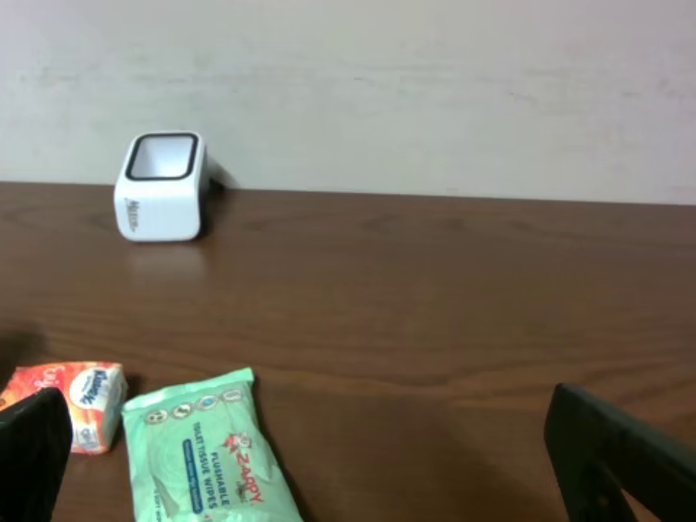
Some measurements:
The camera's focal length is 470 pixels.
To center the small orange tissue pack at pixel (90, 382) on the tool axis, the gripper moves 131 mm to the left and 117 mm down.
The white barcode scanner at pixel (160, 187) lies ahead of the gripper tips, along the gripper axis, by 391 mm.
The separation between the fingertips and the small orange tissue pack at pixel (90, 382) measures 236 mm.
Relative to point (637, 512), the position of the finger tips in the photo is higher.
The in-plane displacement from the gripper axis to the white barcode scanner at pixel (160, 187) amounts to 148 mm to the left and 61 mm down.
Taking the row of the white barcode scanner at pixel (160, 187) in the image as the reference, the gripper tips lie below it.
